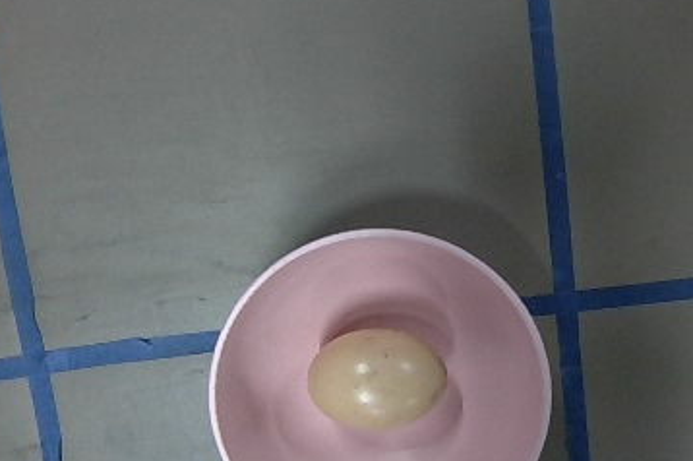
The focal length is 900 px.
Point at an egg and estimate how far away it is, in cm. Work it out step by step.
Location: (380, 382)
Opposite edges: (308, 379), (446, 379)
Span in the image = 446 - 308 = 138 px
Real span ≈ 5.6 cm
Distance = focal length × real span / span in the image = 900 × 5.6 / 138 = 36.5 cm
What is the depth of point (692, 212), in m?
0.404
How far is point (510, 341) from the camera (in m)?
0.369
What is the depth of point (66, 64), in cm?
38.5
